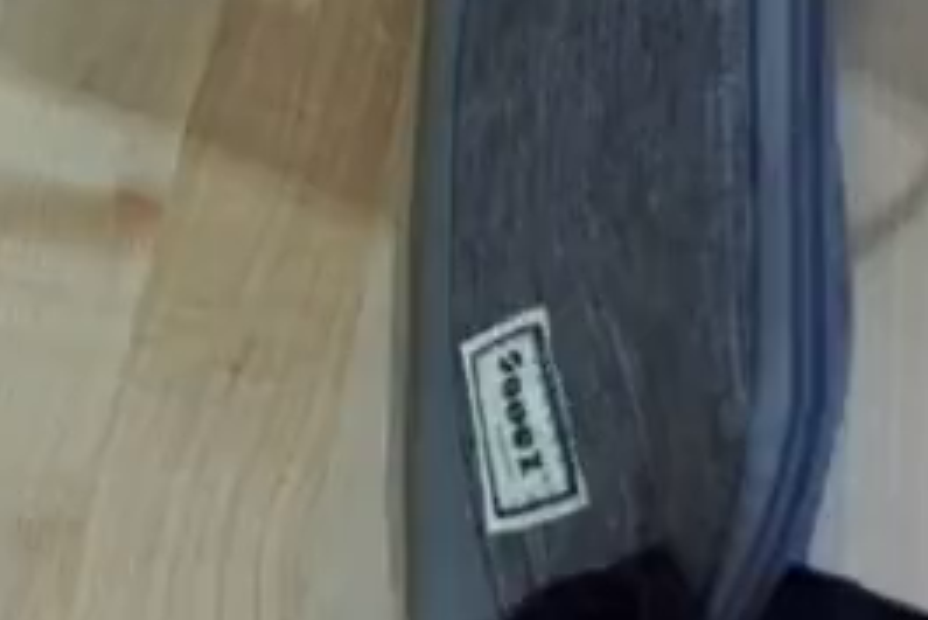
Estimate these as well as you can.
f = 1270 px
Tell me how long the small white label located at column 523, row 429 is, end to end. It measures roughly 1.4 inches.
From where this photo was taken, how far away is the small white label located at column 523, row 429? I'd estimate 8.8 inches.
